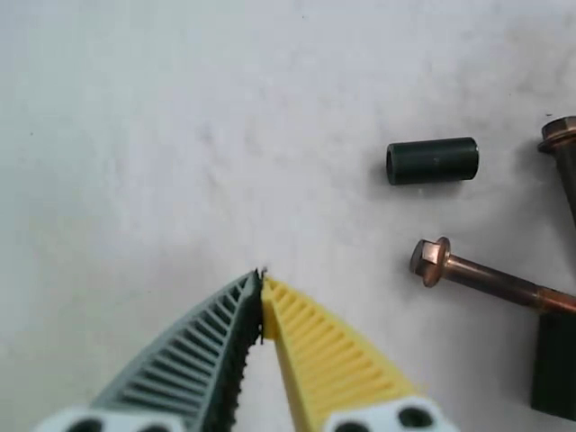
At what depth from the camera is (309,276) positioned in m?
0.185

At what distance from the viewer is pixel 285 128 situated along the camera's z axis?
0.681 feet

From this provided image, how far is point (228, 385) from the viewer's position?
0.309 ft

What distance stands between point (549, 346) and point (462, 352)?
0.032 m

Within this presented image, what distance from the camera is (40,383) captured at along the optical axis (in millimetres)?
185

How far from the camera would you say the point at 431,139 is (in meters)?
0.193

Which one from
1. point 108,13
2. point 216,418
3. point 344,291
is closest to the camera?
point 216,418

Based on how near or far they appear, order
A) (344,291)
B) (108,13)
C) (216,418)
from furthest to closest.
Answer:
(108,13)
(344,291)
(216,418)

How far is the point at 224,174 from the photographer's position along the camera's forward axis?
0.672 ft

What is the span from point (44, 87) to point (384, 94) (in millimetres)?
196

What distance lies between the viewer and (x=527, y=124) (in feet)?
0.619

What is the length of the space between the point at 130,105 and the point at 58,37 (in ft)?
0.260

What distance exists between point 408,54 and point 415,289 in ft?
0.391

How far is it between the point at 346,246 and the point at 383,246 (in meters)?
0.017

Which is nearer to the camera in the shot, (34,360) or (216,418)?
(216,418)

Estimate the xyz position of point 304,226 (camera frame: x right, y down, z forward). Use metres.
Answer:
(0.007, 0.004, 0.190)

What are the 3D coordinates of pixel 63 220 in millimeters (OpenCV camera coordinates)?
(-116, 1, 209)

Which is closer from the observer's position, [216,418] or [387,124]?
[216,418]

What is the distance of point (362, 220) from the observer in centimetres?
18.8

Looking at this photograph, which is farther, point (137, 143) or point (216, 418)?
point (137, 143)

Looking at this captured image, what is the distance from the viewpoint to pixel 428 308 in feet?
0.577

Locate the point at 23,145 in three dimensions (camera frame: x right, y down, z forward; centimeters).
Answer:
(-14.8, -4.1, 22.7)

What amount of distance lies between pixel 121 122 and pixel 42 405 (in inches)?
5.66
